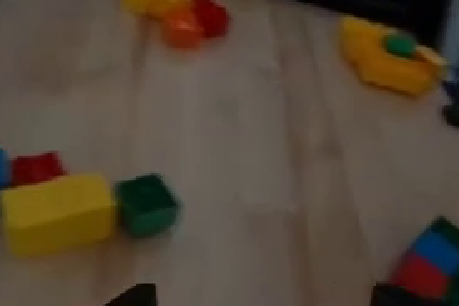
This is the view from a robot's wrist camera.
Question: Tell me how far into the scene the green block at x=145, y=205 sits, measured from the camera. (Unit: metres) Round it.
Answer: 0.34m

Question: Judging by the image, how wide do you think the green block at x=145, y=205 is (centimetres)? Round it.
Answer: 4cm

